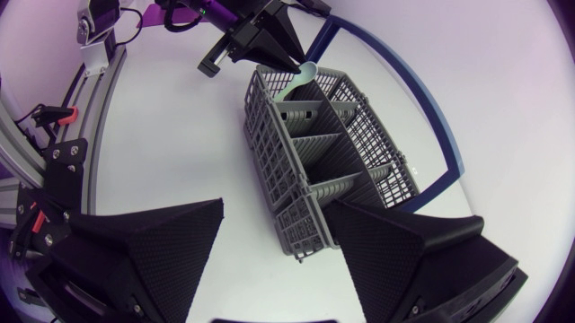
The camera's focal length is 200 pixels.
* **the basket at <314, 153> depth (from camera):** 241 millimeters
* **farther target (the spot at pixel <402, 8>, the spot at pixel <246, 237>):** The spot at pixel <402, 8>
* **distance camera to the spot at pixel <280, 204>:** 221 millimeters
